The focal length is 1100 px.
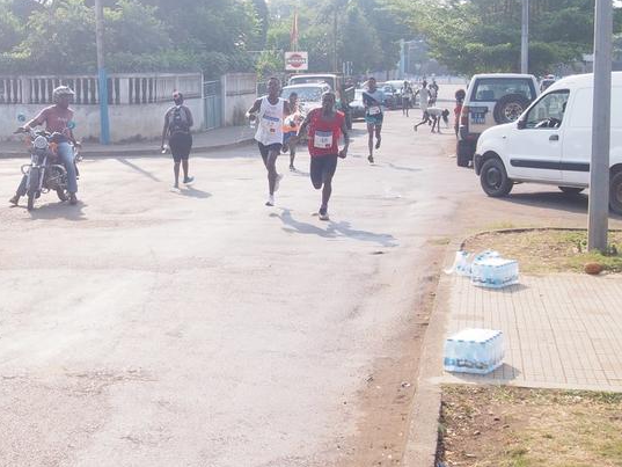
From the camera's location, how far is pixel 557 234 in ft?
40.1

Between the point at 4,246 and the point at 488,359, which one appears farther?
the point at 4,246

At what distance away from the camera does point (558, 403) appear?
6.12 meters

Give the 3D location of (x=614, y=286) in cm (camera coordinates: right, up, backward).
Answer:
(245, -42, -936)

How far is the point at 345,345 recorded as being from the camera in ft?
25.2

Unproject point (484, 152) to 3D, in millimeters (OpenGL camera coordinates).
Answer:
(2665, 1268, -17473)

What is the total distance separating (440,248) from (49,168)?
20.0 ft

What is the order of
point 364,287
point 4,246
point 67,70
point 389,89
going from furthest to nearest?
1. point 389,89
2. point 67,70
3. point 4,246
4. point 364,287

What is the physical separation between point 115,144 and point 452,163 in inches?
410

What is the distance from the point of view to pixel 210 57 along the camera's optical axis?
38077 mm

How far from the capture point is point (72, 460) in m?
5.23

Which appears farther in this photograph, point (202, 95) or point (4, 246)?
point (202, 95)

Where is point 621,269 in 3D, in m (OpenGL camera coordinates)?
(2.73, -0.31, -10.19)

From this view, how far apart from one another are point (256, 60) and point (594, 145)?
38557 millimetres

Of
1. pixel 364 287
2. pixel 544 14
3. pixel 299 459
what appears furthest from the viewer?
pixel 544 14

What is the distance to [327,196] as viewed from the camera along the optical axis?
14293 mm

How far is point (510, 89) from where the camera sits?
24277 millimetres

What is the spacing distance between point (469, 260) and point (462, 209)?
19.1 feet

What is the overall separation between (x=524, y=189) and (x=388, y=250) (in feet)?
26.1

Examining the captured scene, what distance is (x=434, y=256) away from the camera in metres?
11.5

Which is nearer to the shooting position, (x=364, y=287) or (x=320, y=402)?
(x=320, y=402)

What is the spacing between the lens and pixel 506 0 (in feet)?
140

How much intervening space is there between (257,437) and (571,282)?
4637 millimetres
